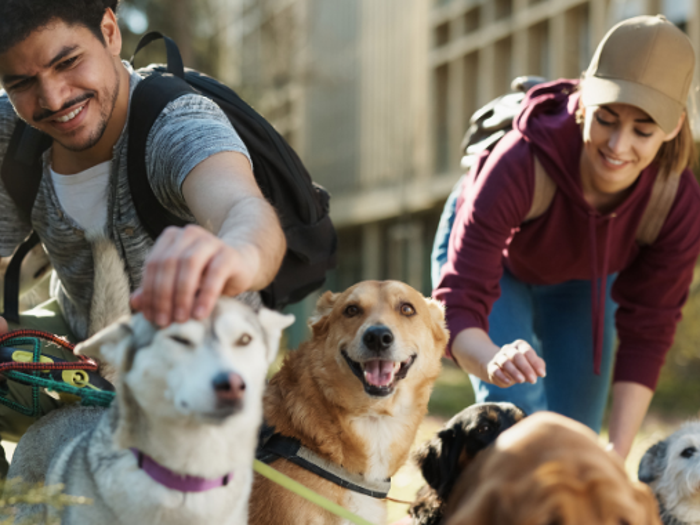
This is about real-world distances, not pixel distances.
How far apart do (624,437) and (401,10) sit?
20.6 metres

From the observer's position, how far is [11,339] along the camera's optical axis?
2449 mm

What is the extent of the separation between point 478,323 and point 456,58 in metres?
18.6

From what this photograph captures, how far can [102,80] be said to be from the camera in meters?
2.68

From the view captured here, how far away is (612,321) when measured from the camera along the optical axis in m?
4.15

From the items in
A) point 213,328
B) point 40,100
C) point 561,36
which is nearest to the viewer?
point 213,328

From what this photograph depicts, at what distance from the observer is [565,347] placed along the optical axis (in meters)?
4.18

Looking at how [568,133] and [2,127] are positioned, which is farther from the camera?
[568,133]

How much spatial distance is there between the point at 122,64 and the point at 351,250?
24280mm

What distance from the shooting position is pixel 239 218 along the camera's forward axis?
1998mm

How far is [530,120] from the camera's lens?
145 inches

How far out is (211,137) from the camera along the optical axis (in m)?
2.48

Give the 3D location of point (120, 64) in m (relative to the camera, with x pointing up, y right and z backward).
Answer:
(0.76, -0.87, -2.91)

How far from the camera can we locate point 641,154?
3.39m

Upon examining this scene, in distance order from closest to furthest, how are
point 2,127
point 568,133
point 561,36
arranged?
point 2,127 → point 568,133 → point 561,36

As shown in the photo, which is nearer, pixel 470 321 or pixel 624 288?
pixel 470 321

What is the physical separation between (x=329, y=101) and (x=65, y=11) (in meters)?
23.3

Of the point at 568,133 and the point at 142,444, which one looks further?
the point at 568,133

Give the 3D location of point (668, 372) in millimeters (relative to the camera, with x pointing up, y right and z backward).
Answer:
(-1749, 5060, -12789)

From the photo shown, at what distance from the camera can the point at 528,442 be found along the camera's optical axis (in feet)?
6.14

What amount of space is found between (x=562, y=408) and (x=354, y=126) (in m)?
20.9

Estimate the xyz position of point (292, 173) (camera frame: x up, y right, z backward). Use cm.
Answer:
(34, -22, -298)

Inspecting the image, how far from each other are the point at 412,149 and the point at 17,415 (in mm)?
19526
